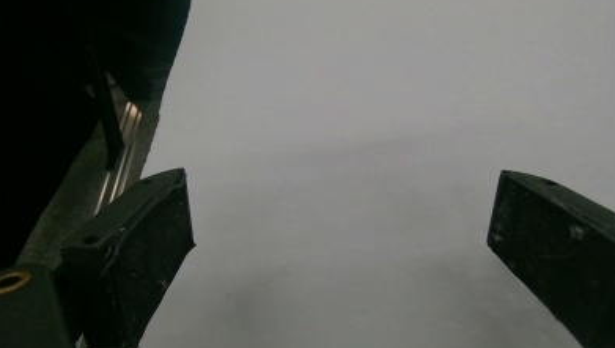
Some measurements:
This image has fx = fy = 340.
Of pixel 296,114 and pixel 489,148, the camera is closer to pixel 489,148.
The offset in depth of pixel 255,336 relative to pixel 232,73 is -8.9 cm.
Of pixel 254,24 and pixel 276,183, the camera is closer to pixel 276,183.
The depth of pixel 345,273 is 12.8 cm.
